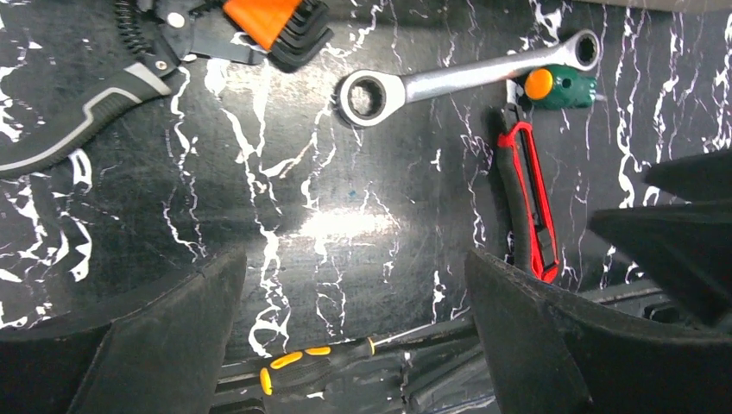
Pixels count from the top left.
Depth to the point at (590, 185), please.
Around 34.3 cm.
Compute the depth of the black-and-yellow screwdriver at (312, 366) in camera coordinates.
I'd estimate 25.6 cm.
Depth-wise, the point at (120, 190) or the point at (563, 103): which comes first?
It looks like the point at (120, 190) is nearer.
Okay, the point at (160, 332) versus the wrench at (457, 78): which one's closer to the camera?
Going with the point at (160, 332).
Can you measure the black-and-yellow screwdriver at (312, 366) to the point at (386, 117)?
18.0 cm
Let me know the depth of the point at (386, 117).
25.9 cm.
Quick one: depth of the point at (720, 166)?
The depth is 21.5 cm.
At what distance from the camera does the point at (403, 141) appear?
26.7 cm from the camera.
